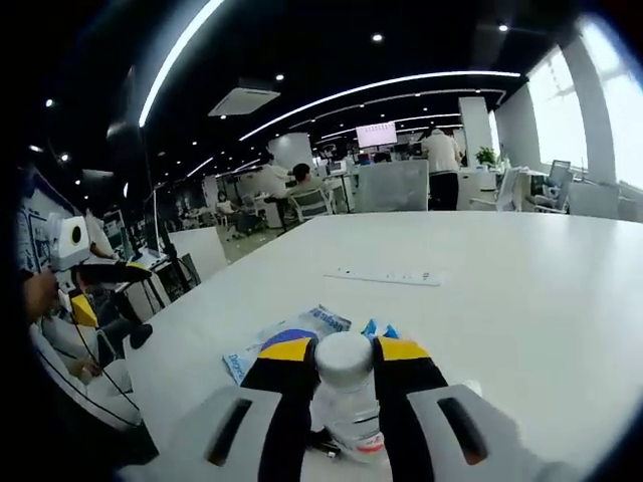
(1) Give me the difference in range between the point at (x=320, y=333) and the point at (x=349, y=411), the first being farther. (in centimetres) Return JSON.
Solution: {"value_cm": 11.3}
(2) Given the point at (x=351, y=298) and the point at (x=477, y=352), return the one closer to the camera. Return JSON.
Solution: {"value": "point at (x=477, y=352)"}
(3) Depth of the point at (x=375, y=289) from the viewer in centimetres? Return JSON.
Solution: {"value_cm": 31.7}
